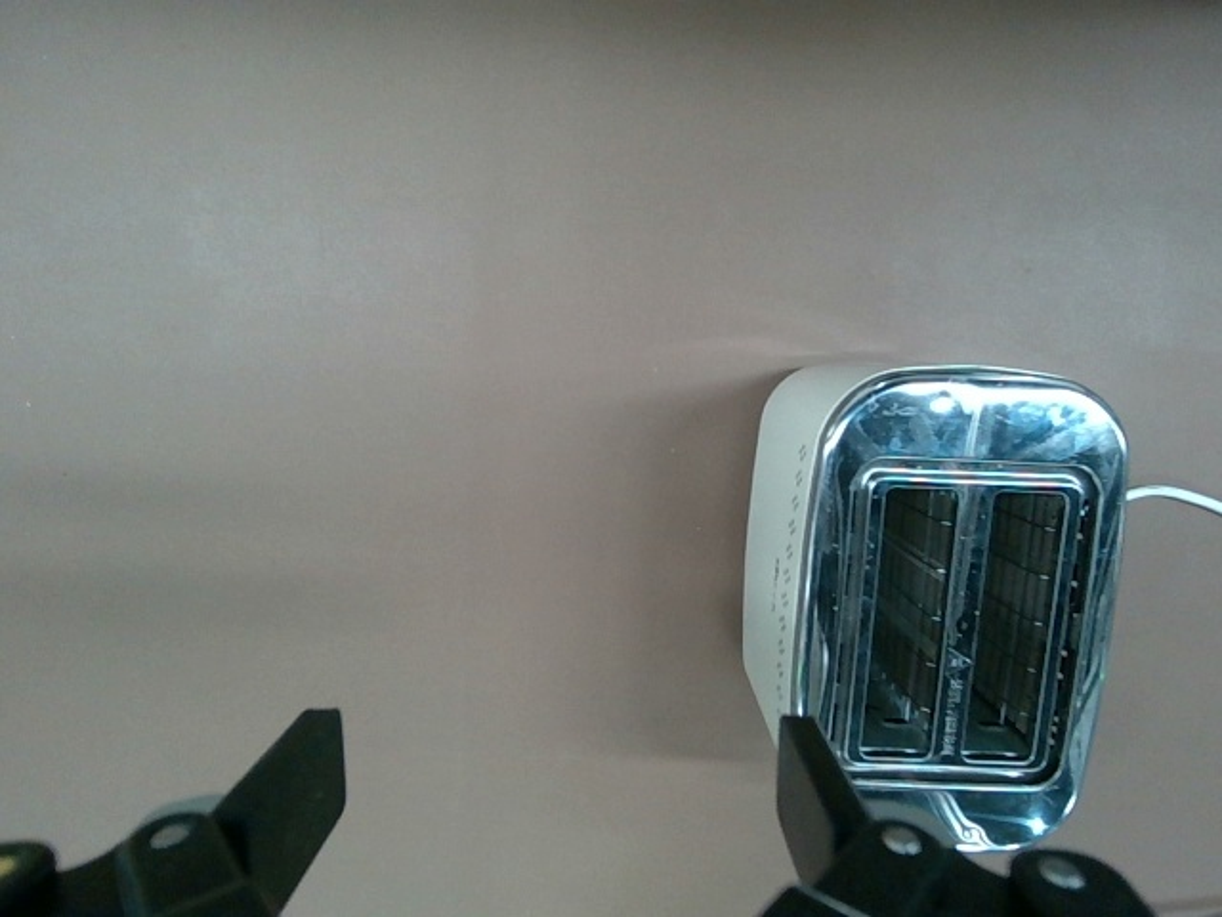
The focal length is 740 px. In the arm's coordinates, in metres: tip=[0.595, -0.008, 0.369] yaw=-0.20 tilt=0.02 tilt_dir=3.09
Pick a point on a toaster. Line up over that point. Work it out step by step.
Toaster: pixel (936, 520)
Spot straight below the gripper: (605, 483)
Offset right in the image ≈ 0.168 m
Offset up in the image ≈ 0.003 m
Image right, in the arm's axes = (cos(yaw), sin(yaw)) = (cos(-0.20), sin(-0.20)) = (0.980, -0.199)
Image up, in the arm's axes = (-sin(yaw), cos(yaw)) = (0.199, 0.980)
Move = offset right · image right + offset up · image up = 0.168 · (0.980, -0.199) + 0.003 · (0.199, 0.980) = (0.165, -0.030) m
Goal = tip + move = (0.595, -0.008) + (0.165, -0.030) = (0.760, -0.038) m
Distance to move = √(0.165² + (-0.030)²) = 0.168 m
Lined up already (within 0.02 m)? 0.168 ≥ 0.02, so no
